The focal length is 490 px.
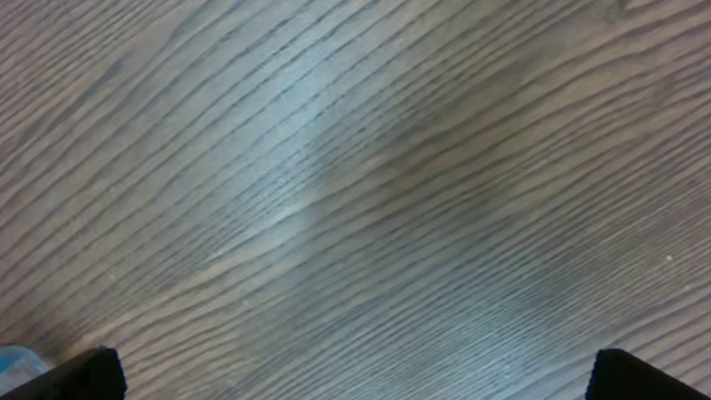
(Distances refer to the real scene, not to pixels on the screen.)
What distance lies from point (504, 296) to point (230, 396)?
7.02 inches

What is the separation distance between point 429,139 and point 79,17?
20.1 cm

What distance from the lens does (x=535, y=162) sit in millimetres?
270

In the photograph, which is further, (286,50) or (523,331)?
(523,331)

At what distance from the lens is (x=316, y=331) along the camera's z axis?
0.961 feet

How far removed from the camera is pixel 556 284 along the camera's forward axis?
0.932 ft

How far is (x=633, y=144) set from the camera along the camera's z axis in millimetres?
267

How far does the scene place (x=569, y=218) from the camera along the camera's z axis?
0.906 ft

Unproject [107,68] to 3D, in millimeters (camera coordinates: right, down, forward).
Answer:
(-136, -72, 265)

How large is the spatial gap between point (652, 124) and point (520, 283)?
0.368ft

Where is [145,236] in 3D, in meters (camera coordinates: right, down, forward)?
(-0.123, 0.021, 0.284)

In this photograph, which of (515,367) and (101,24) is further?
(515,367)

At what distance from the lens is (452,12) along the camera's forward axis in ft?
0.839

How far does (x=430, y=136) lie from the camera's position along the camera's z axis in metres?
0.269

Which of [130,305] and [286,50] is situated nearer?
[286,50]

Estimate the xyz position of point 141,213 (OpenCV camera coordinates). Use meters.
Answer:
(-0.124, 0.008, 0.281)

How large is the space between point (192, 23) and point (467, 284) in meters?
0.211

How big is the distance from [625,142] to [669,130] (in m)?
0.024

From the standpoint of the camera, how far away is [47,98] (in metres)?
0.269

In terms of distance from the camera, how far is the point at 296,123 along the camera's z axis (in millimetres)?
269

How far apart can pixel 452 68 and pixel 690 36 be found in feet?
0.410
